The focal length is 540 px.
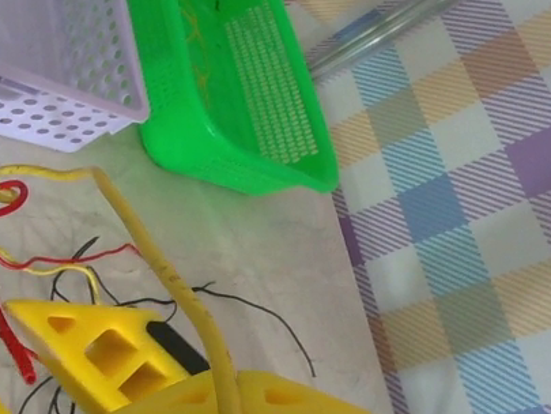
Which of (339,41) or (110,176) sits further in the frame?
(339,41)

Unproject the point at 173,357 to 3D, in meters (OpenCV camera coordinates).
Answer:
(-0.027, 0.039, 0.139)

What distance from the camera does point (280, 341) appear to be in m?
0.57

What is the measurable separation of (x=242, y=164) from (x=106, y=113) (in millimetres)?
140

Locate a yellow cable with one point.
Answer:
(162, 264)

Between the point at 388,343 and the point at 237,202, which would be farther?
the point at 388,343

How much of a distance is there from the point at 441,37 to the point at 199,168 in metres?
0.60

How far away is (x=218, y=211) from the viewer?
0.57 meters

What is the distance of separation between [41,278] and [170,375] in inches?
10.15

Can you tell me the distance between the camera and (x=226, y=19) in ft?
2.45

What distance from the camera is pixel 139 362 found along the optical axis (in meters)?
0.13

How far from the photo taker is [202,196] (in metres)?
0.56

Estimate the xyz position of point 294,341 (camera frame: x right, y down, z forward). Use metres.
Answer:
(0.020, 0.148, 0.597)

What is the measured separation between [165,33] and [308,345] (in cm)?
37.1

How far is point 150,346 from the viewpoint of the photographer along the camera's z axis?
13.8 cm

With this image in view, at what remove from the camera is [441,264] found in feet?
2.74

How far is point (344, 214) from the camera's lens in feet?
3.10

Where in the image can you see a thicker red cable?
(3, 327)
